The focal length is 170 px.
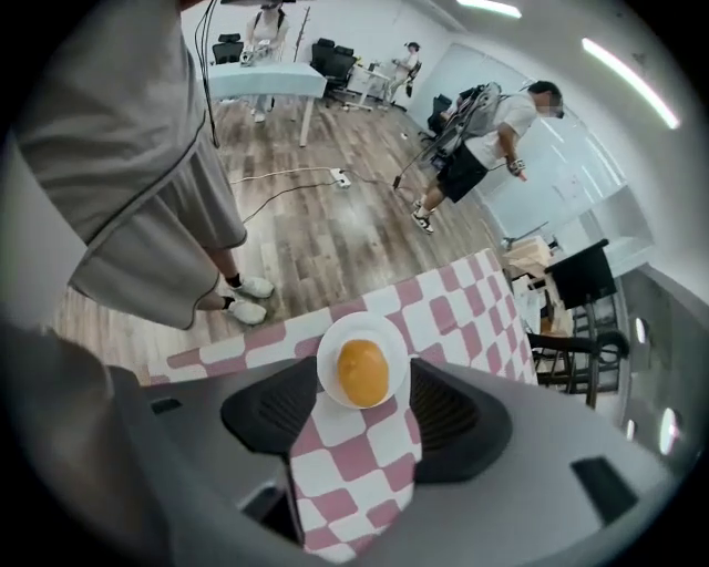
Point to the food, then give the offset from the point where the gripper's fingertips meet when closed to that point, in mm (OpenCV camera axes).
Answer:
(362, 373), offset (12, 69, 93)

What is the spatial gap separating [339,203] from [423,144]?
8.899 ft

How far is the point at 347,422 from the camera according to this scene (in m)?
0.218

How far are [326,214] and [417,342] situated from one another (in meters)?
1.173

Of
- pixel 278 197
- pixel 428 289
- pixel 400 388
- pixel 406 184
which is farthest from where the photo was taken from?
pixel 406 184

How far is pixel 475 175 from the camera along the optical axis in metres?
0.963

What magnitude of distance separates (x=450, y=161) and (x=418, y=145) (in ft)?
6.807

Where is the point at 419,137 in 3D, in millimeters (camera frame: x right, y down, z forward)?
(1206, -2826, 2628)

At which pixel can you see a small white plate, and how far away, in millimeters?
[382, 328], 281 millimeters

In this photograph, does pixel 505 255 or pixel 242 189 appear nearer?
pixel 242 189

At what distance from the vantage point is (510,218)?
2.288 m

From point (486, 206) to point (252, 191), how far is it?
366.5cm

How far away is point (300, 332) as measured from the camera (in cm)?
24.4

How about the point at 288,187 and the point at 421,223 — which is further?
the point at 421,223

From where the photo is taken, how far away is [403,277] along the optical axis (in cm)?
129.0

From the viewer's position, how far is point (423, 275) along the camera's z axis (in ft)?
1.211

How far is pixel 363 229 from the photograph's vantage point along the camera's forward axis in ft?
4.277

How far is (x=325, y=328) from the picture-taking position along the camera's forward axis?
25.8 centimetres

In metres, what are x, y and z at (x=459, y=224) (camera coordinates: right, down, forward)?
(1.290, -0.711, 1.901)
